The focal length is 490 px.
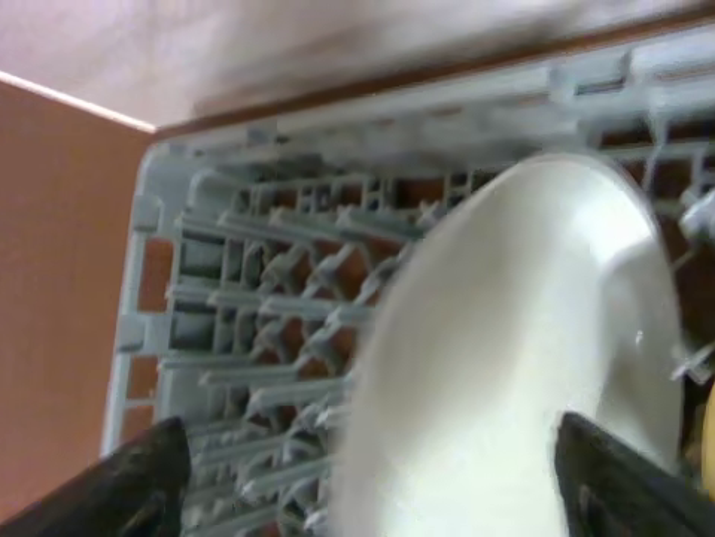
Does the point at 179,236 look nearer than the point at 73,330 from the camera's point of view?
Yes

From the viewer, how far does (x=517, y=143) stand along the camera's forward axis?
0.254 meters

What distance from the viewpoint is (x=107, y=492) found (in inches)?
2.70

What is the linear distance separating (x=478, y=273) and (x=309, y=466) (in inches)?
10.72

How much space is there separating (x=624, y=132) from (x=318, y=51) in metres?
0.220

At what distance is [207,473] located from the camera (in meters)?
0.417

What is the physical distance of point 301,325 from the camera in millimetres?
378

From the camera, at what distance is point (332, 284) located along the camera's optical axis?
0.357 metres

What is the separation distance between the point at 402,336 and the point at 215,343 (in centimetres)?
35.3

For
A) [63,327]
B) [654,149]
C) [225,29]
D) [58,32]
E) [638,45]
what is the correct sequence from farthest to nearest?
[63,327]
[58,32]
[225,29]
[654,149]
[638,45]

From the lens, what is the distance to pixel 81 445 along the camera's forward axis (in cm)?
53.9

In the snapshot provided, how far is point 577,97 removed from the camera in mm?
203

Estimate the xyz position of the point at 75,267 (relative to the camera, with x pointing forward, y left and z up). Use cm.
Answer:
(52.8, 30.2, 0.1)

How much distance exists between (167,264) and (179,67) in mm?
165

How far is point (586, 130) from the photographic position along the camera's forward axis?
0.231m

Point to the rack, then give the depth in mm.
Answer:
(242, 255), 426 mm

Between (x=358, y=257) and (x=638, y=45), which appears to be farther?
(x=358, y=257)

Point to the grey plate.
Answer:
[525, 343]

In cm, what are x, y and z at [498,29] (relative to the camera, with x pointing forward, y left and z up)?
(29.5, -8.7, 14.8)
